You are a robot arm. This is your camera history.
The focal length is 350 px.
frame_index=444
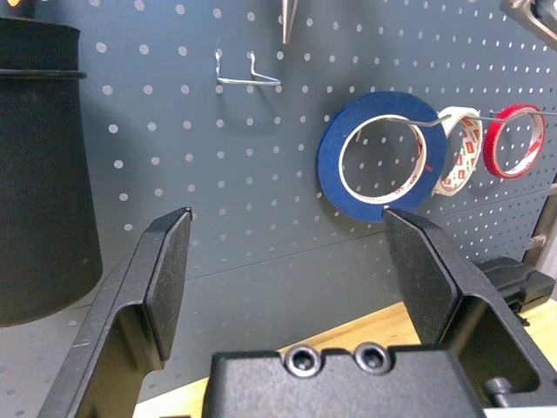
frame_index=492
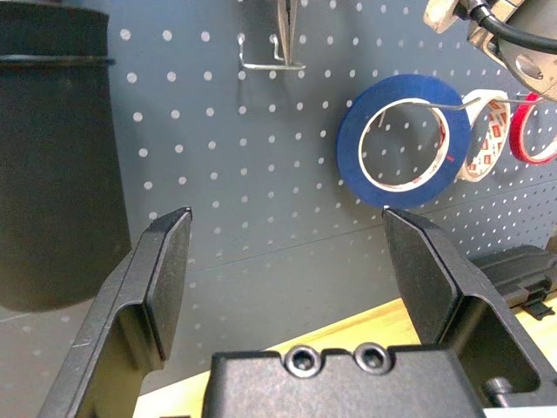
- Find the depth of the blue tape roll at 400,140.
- Approximately 325 mm.
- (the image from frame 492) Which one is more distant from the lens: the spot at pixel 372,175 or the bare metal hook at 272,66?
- The spot at pixel 372,175.
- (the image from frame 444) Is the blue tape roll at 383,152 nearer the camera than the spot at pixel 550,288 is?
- Yes.
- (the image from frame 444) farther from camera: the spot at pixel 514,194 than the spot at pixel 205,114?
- Yes.
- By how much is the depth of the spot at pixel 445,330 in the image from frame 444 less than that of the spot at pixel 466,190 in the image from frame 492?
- 338 mm.
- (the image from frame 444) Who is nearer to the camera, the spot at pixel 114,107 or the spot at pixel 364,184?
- The spot at pixel 114,107.
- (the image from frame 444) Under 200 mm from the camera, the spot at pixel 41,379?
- No.
